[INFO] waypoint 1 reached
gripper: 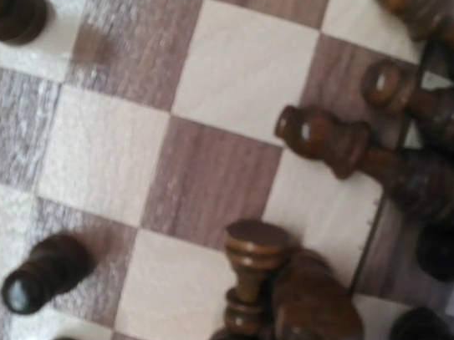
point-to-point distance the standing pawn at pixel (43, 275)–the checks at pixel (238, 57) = 3in.
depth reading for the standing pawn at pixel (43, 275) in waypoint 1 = 3in.
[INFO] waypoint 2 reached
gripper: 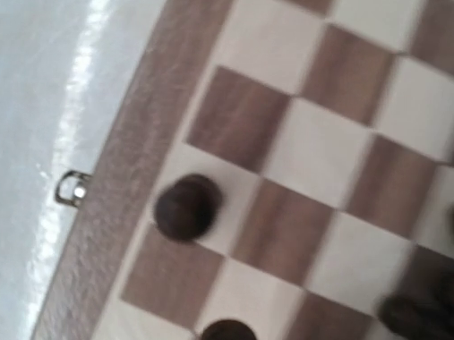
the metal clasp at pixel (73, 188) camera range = 7in.
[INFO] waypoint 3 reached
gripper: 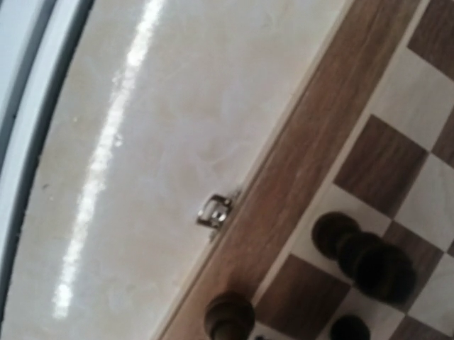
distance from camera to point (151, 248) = 6in.
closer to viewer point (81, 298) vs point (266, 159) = Point (266, 159).
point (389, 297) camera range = 3in.
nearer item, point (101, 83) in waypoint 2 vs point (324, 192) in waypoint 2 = Point (324, 192) in waypoint 2.
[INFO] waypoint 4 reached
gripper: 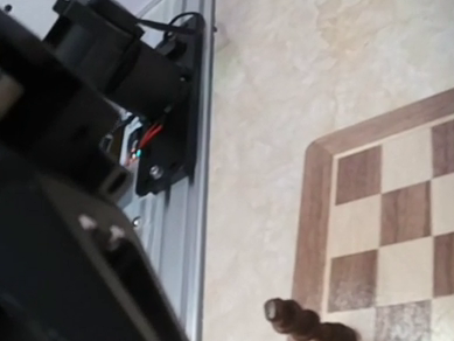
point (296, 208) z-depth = 15in.
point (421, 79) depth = 14in.
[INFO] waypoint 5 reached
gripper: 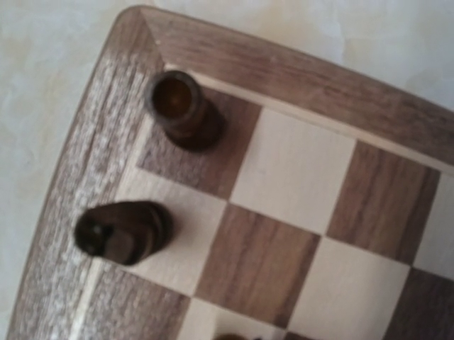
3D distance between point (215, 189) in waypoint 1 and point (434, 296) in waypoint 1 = 3in.
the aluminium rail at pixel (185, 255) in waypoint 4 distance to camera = 18in.
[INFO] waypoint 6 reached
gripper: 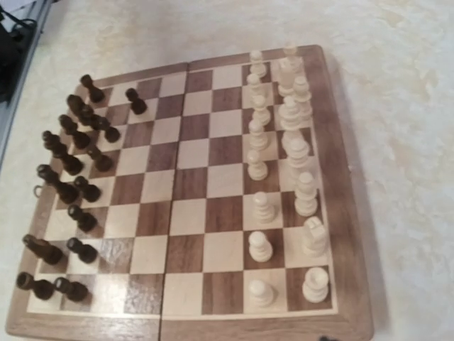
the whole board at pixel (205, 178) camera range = 12in.
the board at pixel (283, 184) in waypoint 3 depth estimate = 5in.
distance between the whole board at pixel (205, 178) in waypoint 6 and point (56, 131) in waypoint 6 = 9in.
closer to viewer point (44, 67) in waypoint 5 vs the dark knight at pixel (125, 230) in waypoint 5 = The dark knight at pixel (125, 230) in waypoint 5.
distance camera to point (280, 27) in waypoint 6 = 17in.
